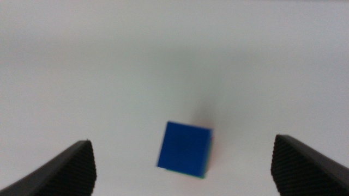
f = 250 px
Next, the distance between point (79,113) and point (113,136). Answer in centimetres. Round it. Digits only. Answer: 8
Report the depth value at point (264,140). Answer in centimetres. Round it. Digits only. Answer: 38
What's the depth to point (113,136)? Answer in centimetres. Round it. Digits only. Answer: 41
